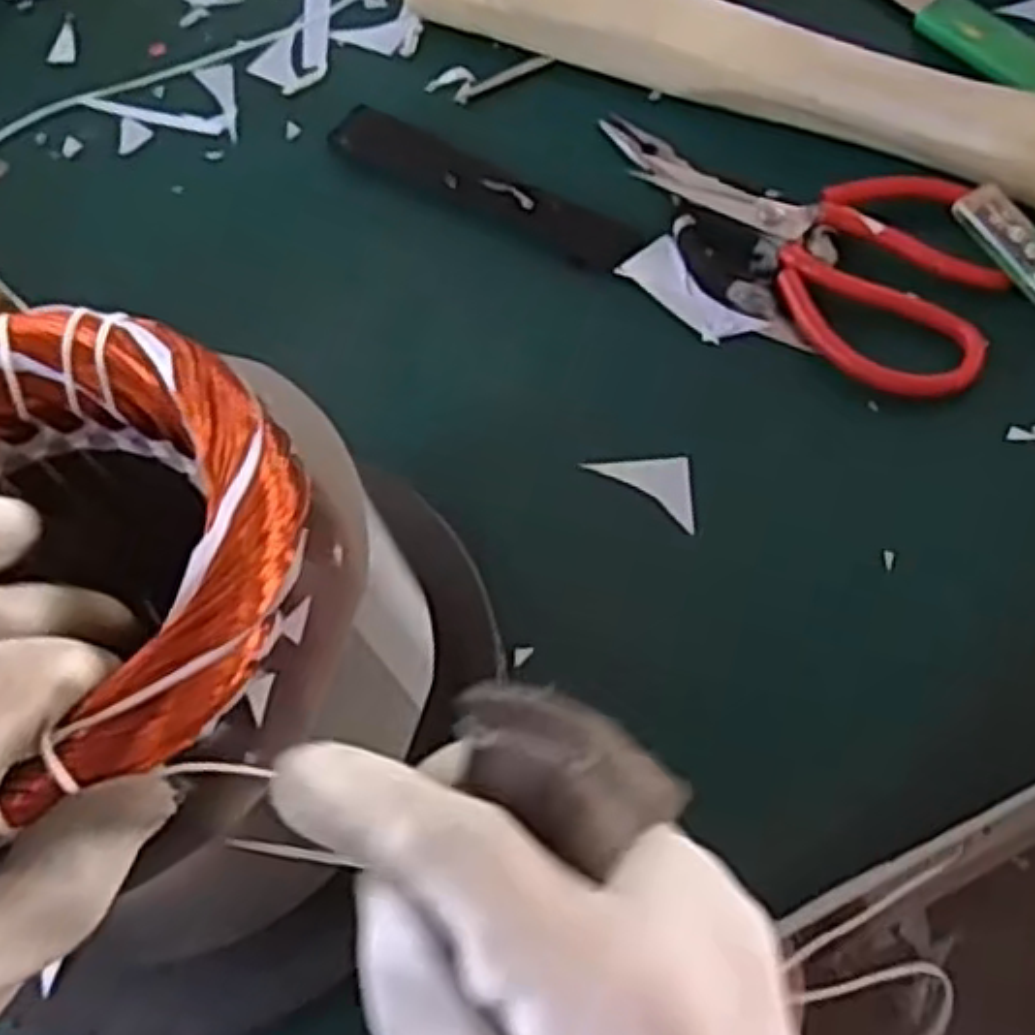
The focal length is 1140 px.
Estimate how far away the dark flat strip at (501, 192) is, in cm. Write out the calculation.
Edge pixels: (335, 126), (631, 255)
Actual span: about 13.7 cm
Span in the image = sqrt((631 - 335)^2 + (255 - 126)^2) = 323 px
Distance from the camera = focal length * actual span / span in the image = 1140 * 13.7 / 323 = 48.4 cm
